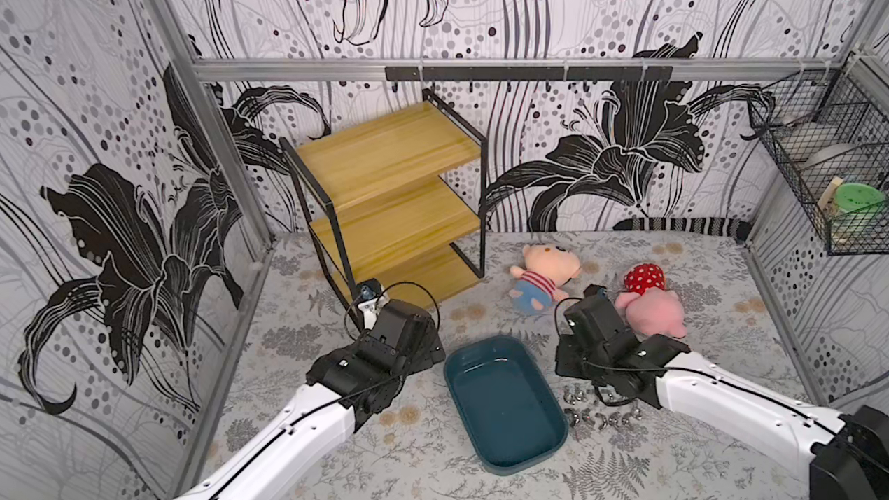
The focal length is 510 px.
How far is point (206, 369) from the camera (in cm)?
102.6
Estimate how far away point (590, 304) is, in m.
0.678
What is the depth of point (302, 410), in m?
0.512
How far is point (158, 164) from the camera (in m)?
0.865
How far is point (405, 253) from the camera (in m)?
0.976
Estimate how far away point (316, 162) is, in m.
0.870
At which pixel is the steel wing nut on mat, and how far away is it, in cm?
(575, 396), 96.2 cm
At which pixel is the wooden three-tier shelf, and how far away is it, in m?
(397, 197), 1.084 m
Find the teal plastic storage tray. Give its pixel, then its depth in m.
(514, 423), 0.928 m
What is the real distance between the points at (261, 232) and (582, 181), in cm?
77.0
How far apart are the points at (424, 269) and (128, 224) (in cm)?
56.8
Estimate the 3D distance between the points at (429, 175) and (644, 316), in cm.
49.6
